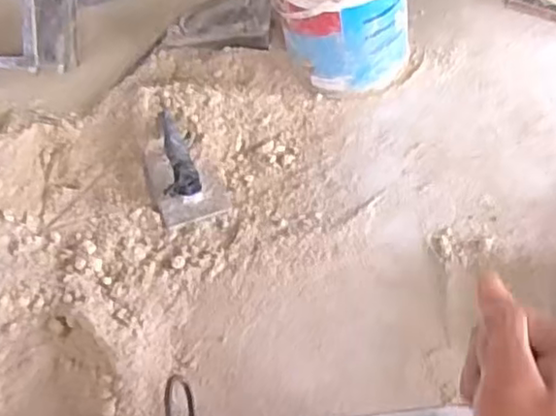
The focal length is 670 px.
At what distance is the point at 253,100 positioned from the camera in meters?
0.94

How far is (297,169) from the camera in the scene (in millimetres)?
871

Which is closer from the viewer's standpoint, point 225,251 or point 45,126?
point 225,251

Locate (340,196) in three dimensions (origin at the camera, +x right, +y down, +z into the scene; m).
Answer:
(0.077, -0.014, 0.832)

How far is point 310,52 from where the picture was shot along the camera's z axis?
885mm

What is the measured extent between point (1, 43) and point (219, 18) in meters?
0.37

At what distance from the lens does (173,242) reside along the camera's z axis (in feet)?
2.63

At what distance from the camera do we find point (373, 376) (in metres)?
0.69

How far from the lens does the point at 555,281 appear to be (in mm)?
747

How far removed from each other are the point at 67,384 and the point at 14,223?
22.4cm

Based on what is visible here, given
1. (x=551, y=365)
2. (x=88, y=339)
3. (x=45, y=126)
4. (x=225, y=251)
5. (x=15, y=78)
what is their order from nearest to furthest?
(x=551, y=365) < (x=88, y=339) < (x=225, y=251) < (x=45, y=126) < (x=15, y=78)

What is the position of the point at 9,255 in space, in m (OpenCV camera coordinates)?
(-0.306, 0.054, 0.768)

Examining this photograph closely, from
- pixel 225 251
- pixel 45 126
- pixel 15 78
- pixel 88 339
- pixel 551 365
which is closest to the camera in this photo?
pixel 551 365

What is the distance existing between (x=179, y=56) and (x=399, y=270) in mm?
483

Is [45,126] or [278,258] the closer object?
[278,258]

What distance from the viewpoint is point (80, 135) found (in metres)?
0.90

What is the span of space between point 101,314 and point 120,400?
3.72 inches

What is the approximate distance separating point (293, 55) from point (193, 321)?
1.303ft

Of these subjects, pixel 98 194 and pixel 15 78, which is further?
pixel 15 78

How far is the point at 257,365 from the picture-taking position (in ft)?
2.32

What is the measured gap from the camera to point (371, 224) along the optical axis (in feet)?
2.63

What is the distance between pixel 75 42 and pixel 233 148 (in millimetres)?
327

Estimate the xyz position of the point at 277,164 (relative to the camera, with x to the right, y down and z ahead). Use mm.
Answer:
(-1, -57, 880)
